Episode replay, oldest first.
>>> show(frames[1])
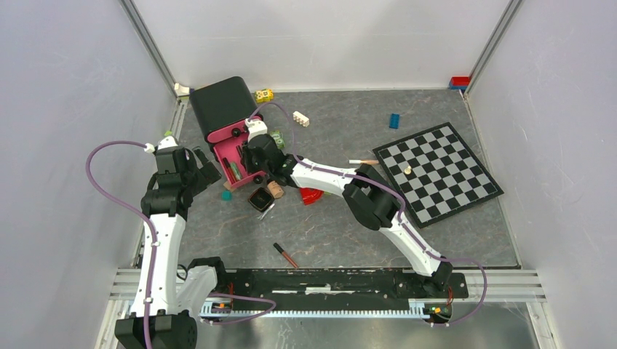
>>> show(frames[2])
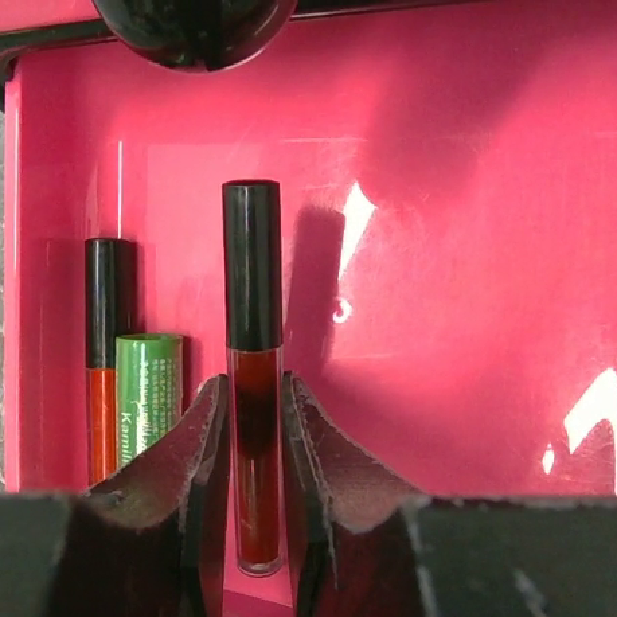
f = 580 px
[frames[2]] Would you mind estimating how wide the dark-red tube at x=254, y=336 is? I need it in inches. approximately 0.5 inches
